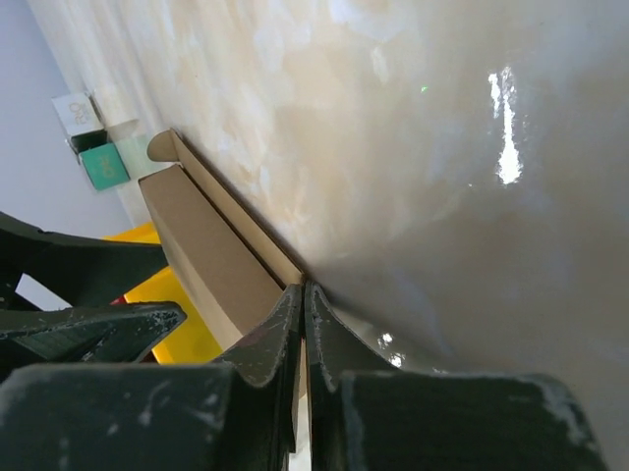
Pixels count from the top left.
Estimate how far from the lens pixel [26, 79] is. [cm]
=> Approximately 64.1 centimeters
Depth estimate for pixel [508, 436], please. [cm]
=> Approximately 3.0 centimeters
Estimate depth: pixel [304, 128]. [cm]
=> Approximately 10.9 centimeters
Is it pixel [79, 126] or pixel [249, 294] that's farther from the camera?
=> Pixel [79, 126]
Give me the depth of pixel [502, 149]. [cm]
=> Approximately 6.3 centimeters
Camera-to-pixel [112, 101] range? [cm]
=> Approximately 34.5 centimeters
